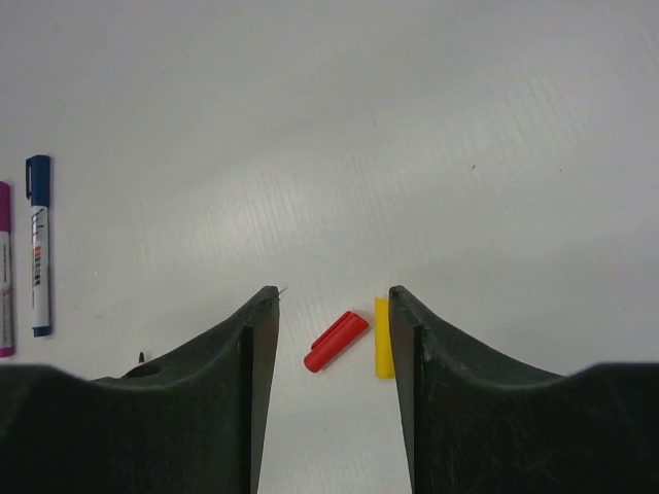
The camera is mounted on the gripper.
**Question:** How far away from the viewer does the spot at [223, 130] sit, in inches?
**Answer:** 10.4 inches

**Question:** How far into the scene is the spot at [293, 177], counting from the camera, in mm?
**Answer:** 244 millimetres

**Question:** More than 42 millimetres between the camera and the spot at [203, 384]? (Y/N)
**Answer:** Y

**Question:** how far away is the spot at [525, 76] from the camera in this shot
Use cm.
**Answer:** 20.4 centimetres

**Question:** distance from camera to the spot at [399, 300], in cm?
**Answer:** 12.6 centimetres

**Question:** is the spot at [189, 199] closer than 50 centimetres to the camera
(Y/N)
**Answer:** Y

